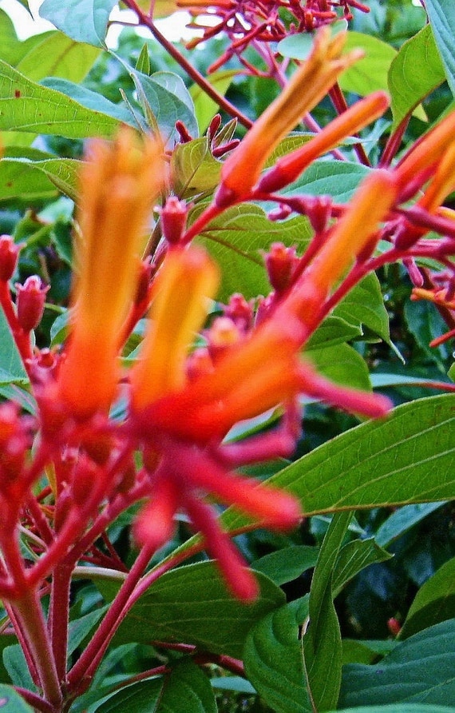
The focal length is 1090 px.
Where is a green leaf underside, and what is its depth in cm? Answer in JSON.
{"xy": [196, 611], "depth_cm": 16.7}
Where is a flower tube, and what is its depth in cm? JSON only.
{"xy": [108, 264], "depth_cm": 8.9}
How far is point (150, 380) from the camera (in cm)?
9.2
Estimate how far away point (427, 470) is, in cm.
15.4
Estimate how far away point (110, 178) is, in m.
0.090
